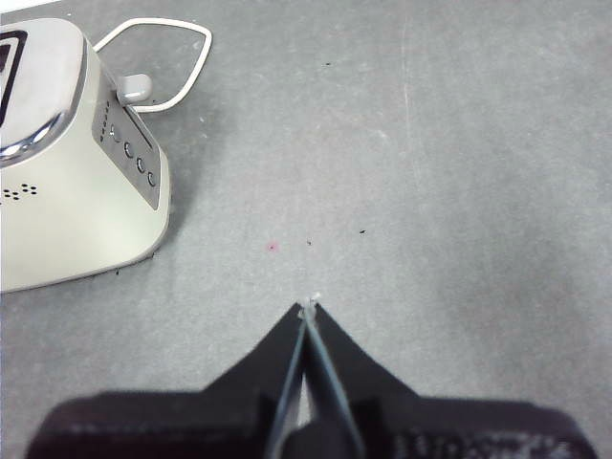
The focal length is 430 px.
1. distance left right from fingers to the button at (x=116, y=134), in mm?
158mm to the left
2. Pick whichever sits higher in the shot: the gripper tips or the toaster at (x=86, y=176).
the toaster at (x=86, y=176)
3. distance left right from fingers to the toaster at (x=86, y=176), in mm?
168mm to the left
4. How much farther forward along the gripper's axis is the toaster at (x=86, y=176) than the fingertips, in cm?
20.0cm
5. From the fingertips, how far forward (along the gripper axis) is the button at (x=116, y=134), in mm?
238mm
